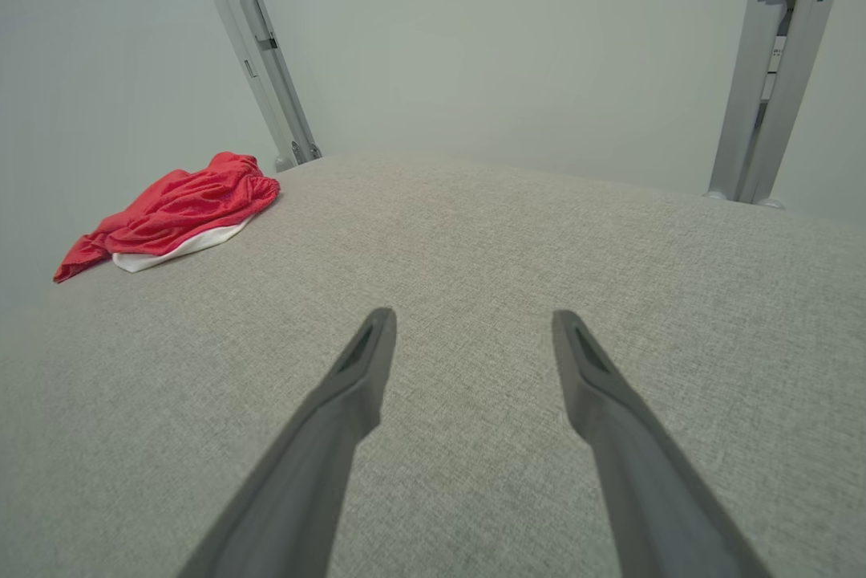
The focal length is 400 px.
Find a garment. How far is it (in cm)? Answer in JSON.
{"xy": [198, 201], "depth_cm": 35.8}
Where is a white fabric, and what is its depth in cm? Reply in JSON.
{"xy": [134, 262], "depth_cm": 35.3}
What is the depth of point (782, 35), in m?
0.418
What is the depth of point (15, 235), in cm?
65.9
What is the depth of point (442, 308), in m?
0.230
